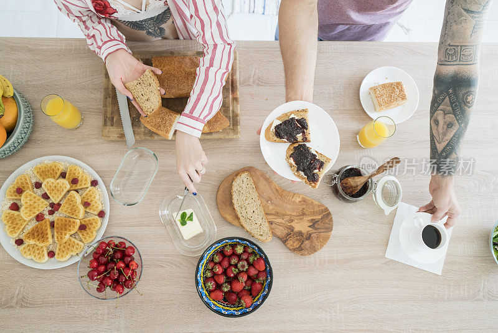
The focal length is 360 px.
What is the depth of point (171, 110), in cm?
100.5
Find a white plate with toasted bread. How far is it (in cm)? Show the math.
Pixel: (317, 136)
Edges: (262, 153), (335, 124)
Size in the image = sqrt((335 - 262)**2 + (153 - 124)**2) = 79 px
Real size ~ 20.0 cm
Distance = focal length * real size / size in the image = 360 * 20.0 / 79 = 91.1 cm
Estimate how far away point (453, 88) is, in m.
0.903
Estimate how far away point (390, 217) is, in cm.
100.4
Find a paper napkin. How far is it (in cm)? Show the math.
Pixel: (397, 247)
Edges: (394, 217), (438, 274)
Size in the image = sqrt((438 - 394)**2 + (274 - 217)**2) = 72 px
Real size ~ 19.6 cm
Distance = focal length * real size / size in the image = 360 * 19.6 / 72 = 98.0 cm
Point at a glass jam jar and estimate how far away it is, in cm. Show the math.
Pixel: (376, 188)
Edges: (324, 176), (400, 197)
Size in the image = sqrt((400 - 324)**2 + (197 - 176)**2) = 79 px
Real size ~ 21.3 cm
Distance = focal length * real size / size in the image = 360 * 21.3 / 79 = 97.1 cm
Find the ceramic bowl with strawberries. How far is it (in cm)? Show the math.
Pixel: (233, 277)
Edges: (227, 316), (240, 237)
Size in the image = sqrt((240 - 227)**2 + (316 - 237)**2) = 80 px
Real size ~ 19.8 cm
Distance = focal length * real size / size in the image = 360 * 19.8 / 80 = 89.1 cm
